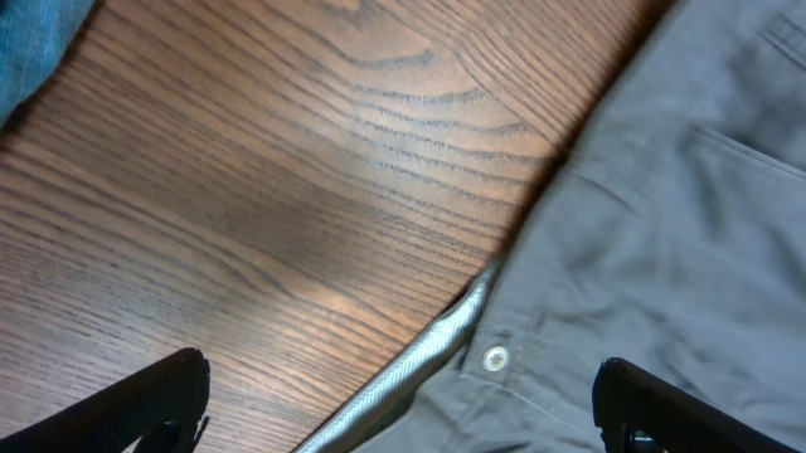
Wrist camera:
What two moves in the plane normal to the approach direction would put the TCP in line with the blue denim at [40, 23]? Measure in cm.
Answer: 11.6 cm left, then 7.4 cm up
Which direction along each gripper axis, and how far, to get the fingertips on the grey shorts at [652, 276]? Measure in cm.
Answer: 15.8 cm right, then 6.8 cm down, then 14.7 cm forward
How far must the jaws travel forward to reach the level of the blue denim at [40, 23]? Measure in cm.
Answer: Approx. 7.5 cm
